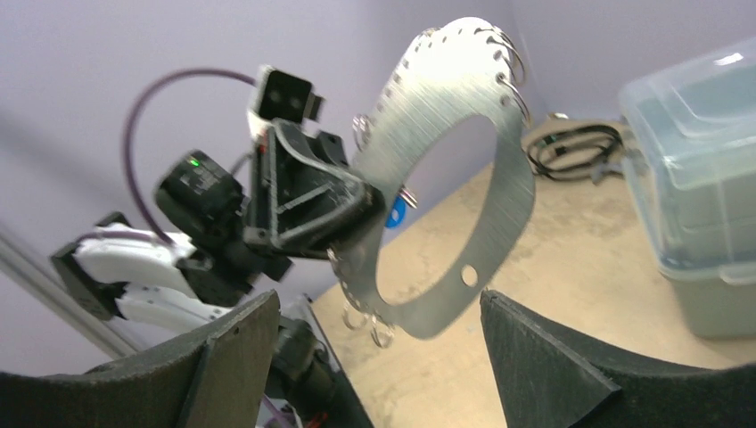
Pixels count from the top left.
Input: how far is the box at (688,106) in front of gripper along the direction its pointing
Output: approx. 20.7cm
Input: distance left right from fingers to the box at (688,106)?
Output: right 25.8cm
